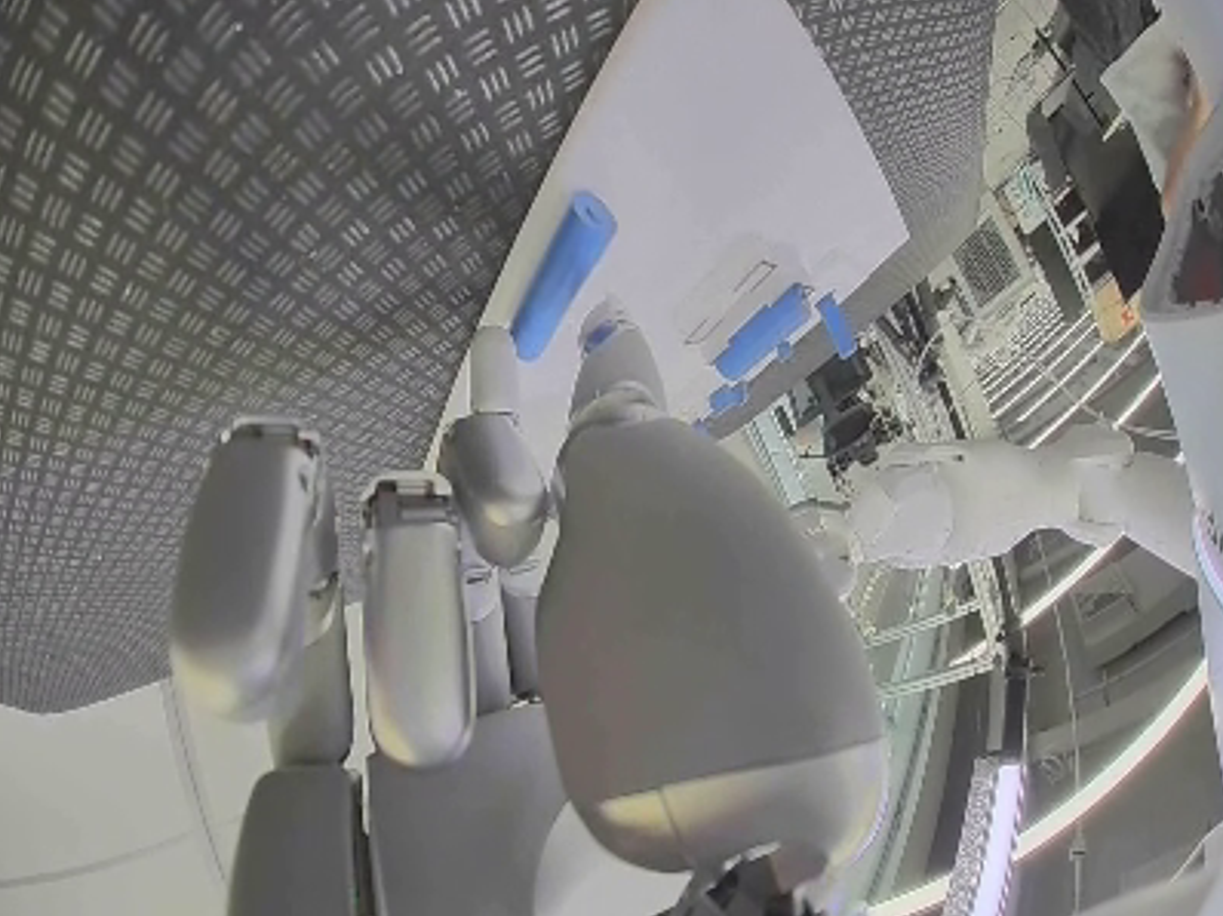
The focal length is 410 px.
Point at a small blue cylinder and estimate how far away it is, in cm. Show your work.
Location: (563, 278)
Opposite edges: (523, 355), (600, 202)
Size in pixels = √((600 − 523)² + (355 − 202)²) = 171 px
Real size ≈ 5.1 cm
Distance = focal length × real size ÷ size in pixels = 410 × 5.1 ÷ 171 = 12.2 cm
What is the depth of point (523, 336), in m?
0.139
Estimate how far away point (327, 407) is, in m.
0.142
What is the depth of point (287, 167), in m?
0.071
